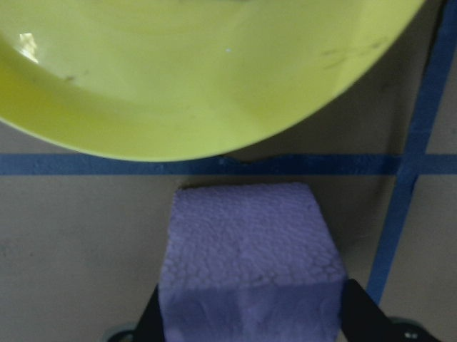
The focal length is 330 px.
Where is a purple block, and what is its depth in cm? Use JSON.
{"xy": [253, 271], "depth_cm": 10.0}
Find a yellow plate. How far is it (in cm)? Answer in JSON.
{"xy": [145, 80], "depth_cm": 12.1}
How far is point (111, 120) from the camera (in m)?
0.121
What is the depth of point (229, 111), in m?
0.121
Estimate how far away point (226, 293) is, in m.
0.096
